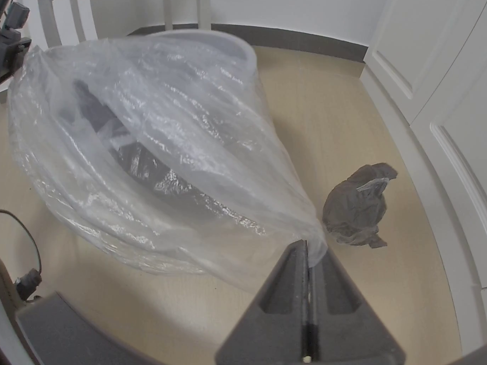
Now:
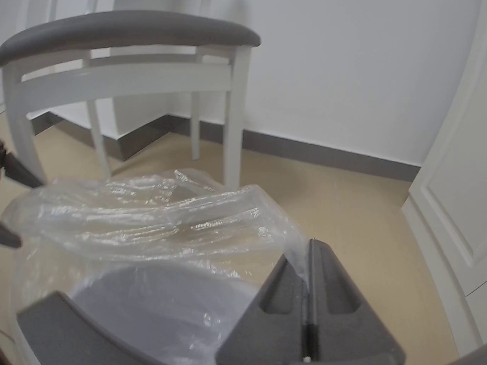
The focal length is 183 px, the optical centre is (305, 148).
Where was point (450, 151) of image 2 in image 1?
[392, 16]
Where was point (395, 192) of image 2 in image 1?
[355, 69]
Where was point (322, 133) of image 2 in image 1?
[283, 18]
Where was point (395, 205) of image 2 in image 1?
[354, 76]
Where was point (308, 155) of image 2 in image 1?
[273, 40]
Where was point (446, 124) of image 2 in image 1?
out of view
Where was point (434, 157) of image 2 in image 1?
[380, 25]
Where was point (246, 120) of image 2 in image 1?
[213, 14]
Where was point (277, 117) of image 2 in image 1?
[241, 7]
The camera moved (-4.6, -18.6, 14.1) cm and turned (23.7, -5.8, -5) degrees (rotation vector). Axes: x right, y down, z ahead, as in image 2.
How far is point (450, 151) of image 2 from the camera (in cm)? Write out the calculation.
Match in image 1: (392, 16)
Lens distortion: too large to triangulate
Depth by eye ~ 43.5 cm
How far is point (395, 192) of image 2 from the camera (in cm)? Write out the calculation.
Match in image 1: (355, 69)
Lens distortion: too large to triangulate
Depth by eye ~ 73.0 cm
